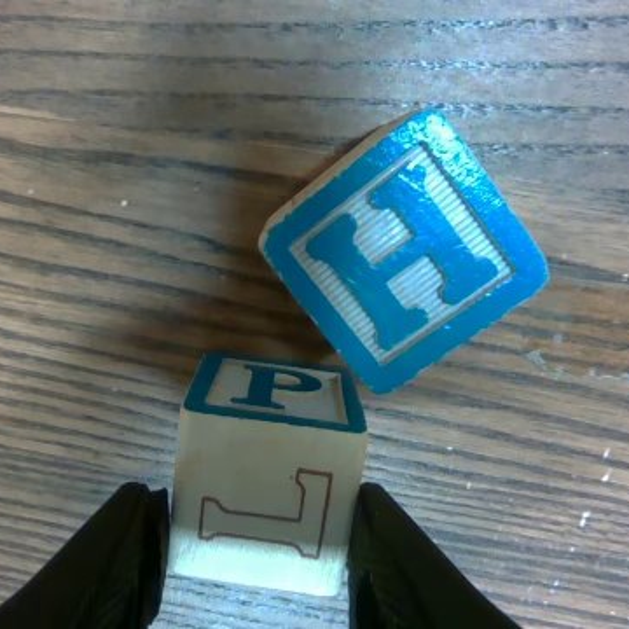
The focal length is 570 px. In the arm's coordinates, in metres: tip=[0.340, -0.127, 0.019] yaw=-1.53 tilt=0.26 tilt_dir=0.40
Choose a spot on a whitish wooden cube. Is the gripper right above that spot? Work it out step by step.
Whitish wooden cube: at (273, 430)
Going straight down, the gripper lands at: (232, 516)
Offset right in the image ~ 0.007 m
Offset up in the image ~ 0.018 m
Image right, in the arm's axes = (cos(yaw), sin(yaw)) = (cos(-1.53), sin(-1.53)) = (0.041, -0.999)
Image up, in the arm's axes = (-sin(yaw), cos(yaw)) = (0.999, 0.041)
Move = offset right * image right + offset up * image up = 0.007 * (0.041, -0.999) + 0.018 * (0.999, 0.041) = (0.018, -0.006) m
Target = tip + move = (0.340, -0.127) + (0.018, -0.006) = (0.358, -0.133) m
Distance to move = sqrt(0.018**2 + (-0.006)**2) = 0.019 m
Lined up (within 0.02 m)? 0.019 < 0.02, so yes
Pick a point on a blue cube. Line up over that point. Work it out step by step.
Blue cube: at (404, 255)
Going straight down, the gripper lands at: (232, 516)
Offset right in the image ~ 0.024 m
Offset up in the image ~ 0.045 m
Image right, in the arm's axes = (cos(yaw), sin(yaw)) = (cos(-1.53), sin(-1.53)) = (0.041, -0.999)
Image up, in the arm's axes = (-sin(yaw), cos(yaw)) = (0.999, 0.041)
Move = offset right * image right + offset up * image up = 0.024 * (0.041, -0.999) + 0.045 * (0.999, 0.041) = (0.046, -0.022) m
Target = tip + move = (0.340, -0.127) + (0.046, -0.022) = (0.386, -0.149) m
Distance to move = sqrt(0.046**2 + (-0.022)**2) = 0.051 m
Lined up to begin with (within 0.02 m)? 0.051 >= 0.02, so no
